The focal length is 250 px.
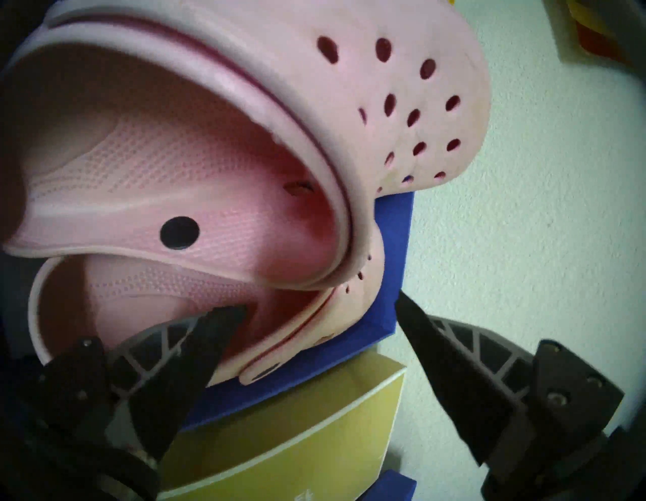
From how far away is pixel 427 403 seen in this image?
0.249m

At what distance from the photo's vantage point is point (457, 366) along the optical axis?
68mm

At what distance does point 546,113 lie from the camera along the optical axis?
185 millimetres

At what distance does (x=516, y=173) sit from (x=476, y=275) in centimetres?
10.5

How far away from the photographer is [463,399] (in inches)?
2.51

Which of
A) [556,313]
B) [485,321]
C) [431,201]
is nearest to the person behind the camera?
[556,313]

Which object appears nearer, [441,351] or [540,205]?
[441,351]

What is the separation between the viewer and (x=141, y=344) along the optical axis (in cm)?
7.1

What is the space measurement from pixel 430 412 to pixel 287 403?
7.63 inches

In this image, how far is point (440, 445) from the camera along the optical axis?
231 millimetres

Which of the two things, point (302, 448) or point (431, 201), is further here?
point (431, 201)

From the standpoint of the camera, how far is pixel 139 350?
69 millimetres

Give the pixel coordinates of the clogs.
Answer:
(210, 157)

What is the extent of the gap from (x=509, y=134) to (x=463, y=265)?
0.453 ft

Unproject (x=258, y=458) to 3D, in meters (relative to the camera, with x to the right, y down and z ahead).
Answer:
(-0.030, 0.103, 0.104)

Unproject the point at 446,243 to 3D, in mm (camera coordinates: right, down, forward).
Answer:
(135, -2, 254)

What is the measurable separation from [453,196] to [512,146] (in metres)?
0.075

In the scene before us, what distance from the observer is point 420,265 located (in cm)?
27.1
